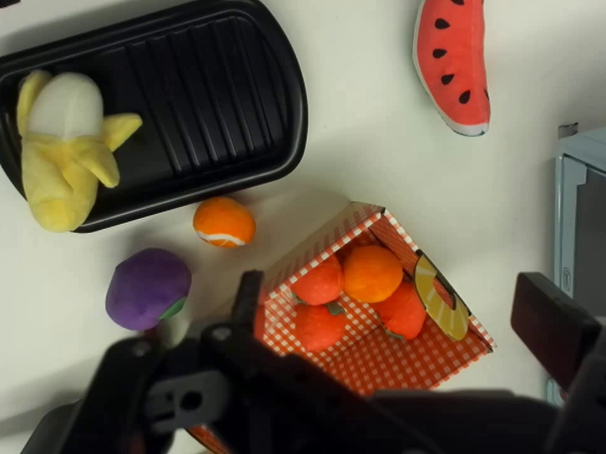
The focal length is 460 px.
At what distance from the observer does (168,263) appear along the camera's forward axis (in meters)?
0.419

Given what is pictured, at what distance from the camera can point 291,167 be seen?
0.408 meters

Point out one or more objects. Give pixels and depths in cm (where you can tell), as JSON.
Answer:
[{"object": "orange toy", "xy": [372, 273], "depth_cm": 43.1}, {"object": "pineapple ring", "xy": [440, 299]}, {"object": "watermelon slice", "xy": [452, 63], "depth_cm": 36.9}, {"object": "purple toy", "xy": [148, 288], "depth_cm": 40.4}, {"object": "peeled toy banana", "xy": [62, 151], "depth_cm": 35.6}, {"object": "basket", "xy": [397, 365], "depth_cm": 46.5}]

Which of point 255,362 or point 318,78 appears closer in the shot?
point 255,362

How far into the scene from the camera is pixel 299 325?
0.454m

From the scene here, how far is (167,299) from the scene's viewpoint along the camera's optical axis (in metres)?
0.411

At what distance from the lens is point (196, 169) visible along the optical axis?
423 millimetres

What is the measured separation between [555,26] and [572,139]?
10.0 centimetres

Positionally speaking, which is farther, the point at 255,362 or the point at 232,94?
the point at 232,94

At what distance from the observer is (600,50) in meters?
0.422

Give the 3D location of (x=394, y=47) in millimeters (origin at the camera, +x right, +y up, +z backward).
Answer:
(79, 156, -403)

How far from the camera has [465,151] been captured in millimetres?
447

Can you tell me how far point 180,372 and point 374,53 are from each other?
35.8cm

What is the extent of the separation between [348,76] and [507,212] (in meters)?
0.219

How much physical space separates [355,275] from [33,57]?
1.049 feet

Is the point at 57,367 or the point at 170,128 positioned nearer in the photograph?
the point at 170,128

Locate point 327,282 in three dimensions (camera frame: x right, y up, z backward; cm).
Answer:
(2.3, -5.0, -42.1)

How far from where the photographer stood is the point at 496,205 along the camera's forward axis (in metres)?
0.475
